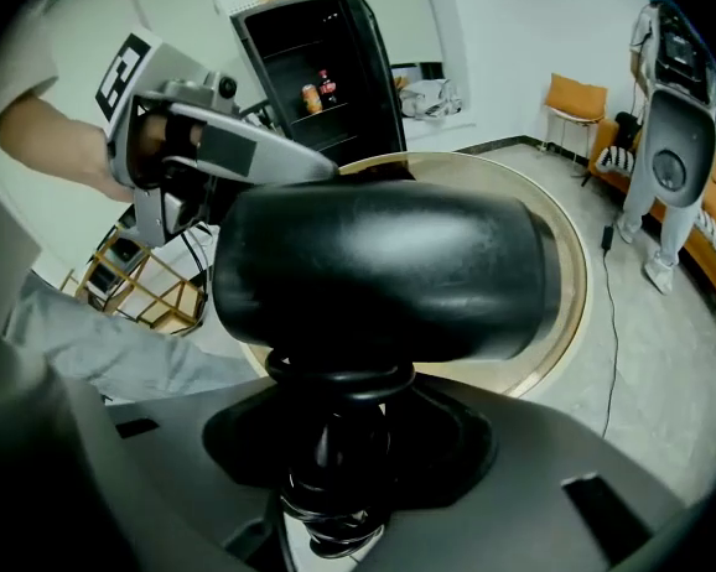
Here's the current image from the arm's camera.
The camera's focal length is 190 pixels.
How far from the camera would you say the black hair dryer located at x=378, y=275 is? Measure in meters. 0.074m
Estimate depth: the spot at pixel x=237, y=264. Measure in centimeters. 7.9cm
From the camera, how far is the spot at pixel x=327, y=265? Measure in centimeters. 7.4cm
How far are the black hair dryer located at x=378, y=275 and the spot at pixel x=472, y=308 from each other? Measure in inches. 1.7in
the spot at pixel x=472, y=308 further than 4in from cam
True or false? False
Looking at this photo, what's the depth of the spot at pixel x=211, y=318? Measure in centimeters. 95.0cm
